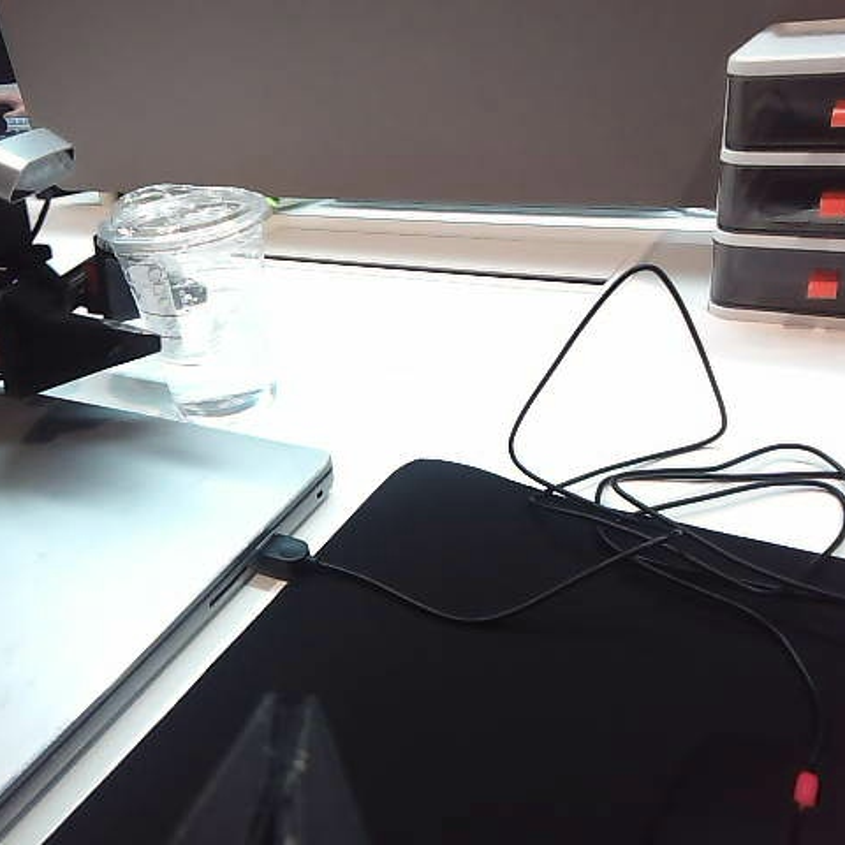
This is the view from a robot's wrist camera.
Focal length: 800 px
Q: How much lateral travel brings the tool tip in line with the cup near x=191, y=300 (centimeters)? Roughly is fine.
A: 10 to the left
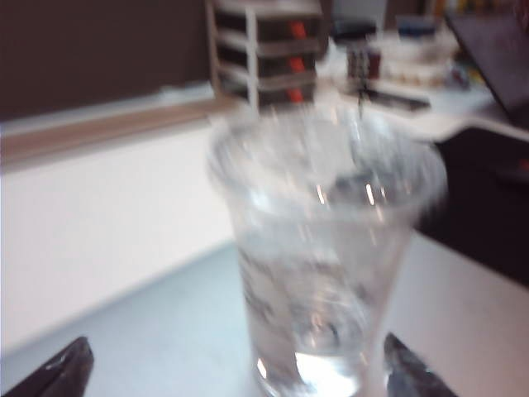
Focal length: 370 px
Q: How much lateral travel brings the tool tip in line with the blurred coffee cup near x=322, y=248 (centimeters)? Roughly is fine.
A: 3 to the right
